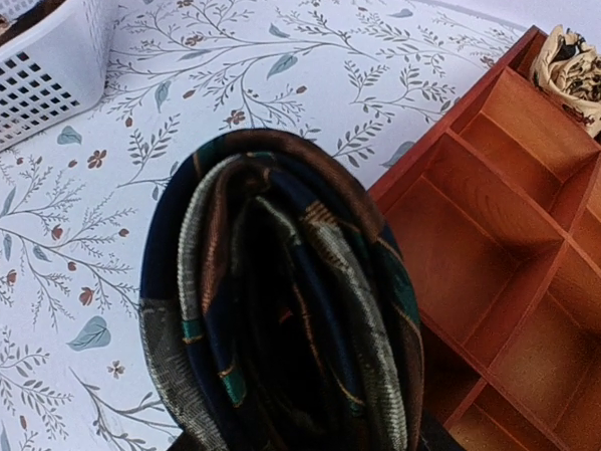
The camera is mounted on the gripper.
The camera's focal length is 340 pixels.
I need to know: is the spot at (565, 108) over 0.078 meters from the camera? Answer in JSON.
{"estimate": true}
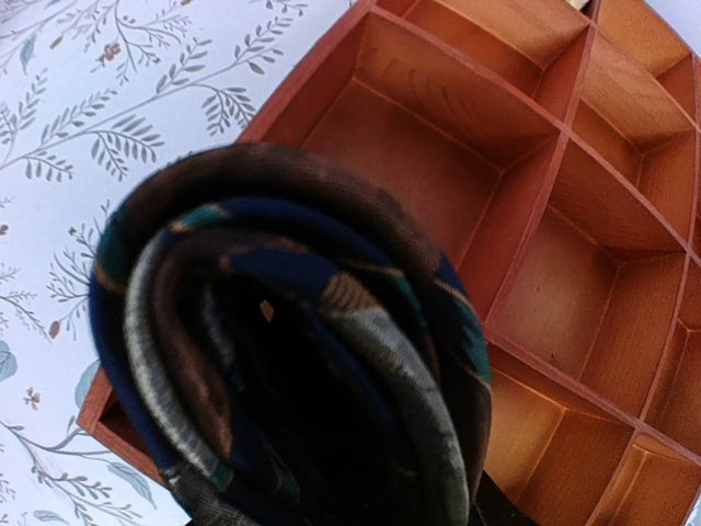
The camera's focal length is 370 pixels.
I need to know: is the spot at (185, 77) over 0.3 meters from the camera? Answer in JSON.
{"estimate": false}
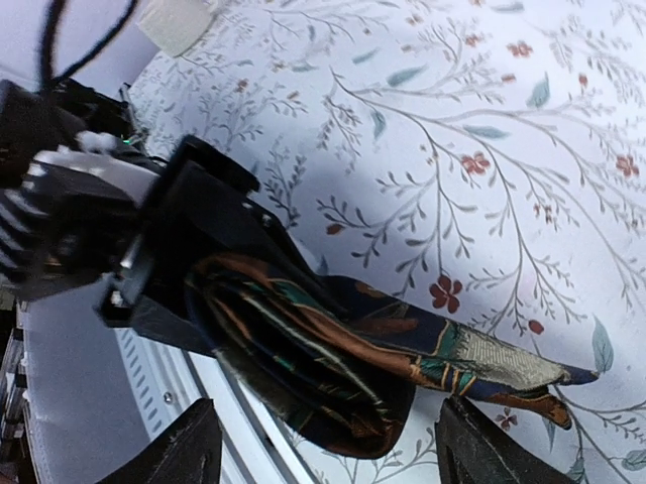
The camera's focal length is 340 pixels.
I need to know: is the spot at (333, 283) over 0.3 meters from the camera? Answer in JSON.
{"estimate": false}
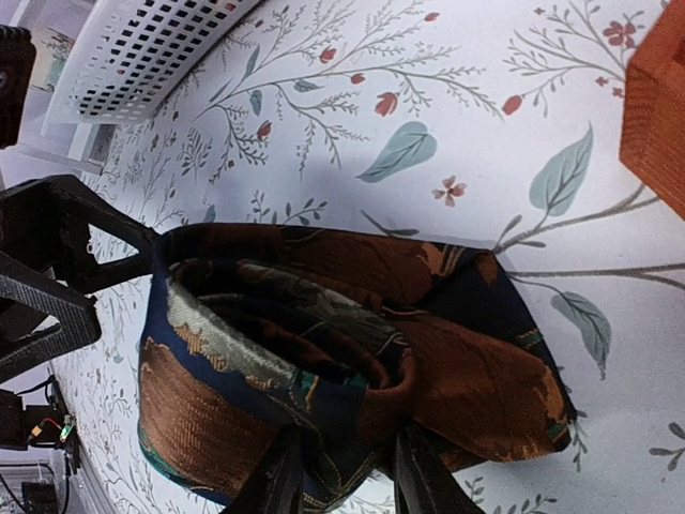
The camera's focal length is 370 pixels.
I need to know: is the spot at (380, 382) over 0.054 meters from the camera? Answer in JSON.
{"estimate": true}
